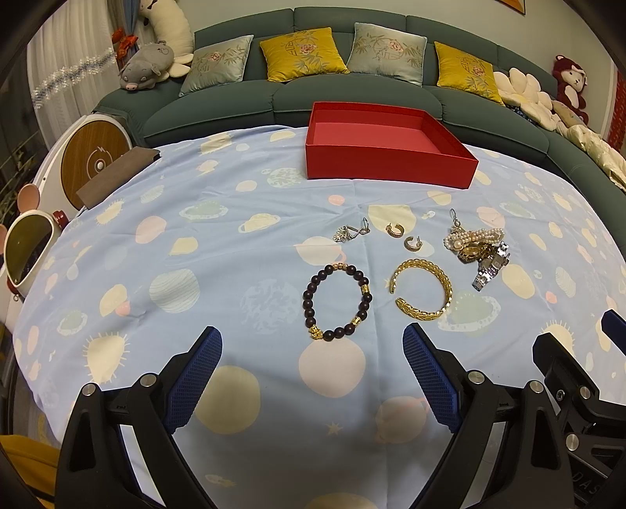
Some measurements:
Which one is closer to the lens, the surface at <211, 345> or the surface at <413, 291>, in this image?

The surface at <211, 345>.

Tell me the distance from the camera to the surface at <135, 280>. In millimetres, please.

Approx. 212 millimetres.

what is distance between the surface at <379, 251> and the surface at <211, 345>
In millimetres, please.

Approx. 173 millimetres.

